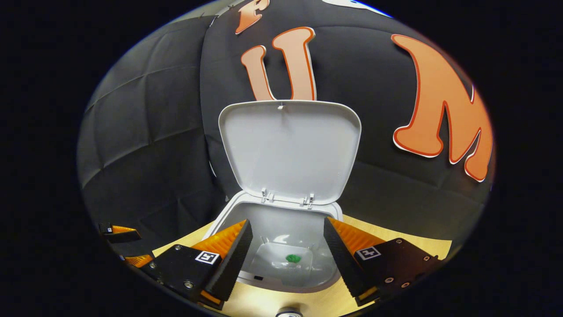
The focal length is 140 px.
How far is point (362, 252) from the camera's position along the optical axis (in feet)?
0.213

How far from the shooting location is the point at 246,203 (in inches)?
11.43

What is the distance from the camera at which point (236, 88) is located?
1.401 feet

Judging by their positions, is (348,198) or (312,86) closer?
(312,86)

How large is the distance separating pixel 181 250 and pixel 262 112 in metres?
0.194

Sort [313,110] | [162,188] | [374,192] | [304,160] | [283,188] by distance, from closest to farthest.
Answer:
[313,110] → [304,160] → [283,188] → [374,192] → [162,188]

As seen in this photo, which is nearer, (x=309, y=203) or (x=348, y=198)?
(x=309, y=203)

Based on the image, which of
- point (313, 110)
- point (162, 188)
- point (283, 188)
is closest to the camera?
point (313, 110)

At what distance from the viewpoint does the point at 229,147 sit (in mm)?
227

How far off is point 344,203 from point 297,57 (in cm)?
49.7

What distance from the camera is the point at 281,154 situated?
0.712ft

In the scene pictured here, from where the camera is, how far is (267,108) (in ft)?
0.563

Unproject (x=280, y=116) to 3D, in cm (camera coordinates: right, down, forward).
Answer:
(-0.2, -7.1, 17.6)

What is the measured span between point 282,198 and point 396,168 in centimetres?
29.5

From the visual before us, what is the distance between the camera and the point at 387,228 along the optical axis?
42.9 centimetres

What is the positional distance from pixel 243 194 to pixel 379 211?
0.456 metres

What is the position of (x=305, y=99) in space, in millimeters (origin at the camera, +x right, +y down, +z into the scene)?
(57, -179, 310)

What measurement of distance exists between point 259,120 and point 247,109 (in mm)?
25

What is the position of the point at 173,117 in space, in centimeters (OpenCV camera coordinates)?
(-52.3, -25.3, 49.1)

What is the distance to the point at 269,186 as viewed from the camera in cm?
26.8

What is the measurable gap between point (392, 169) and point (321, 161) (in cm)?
23.2

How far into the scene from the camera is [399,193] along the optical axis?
0.316 metres
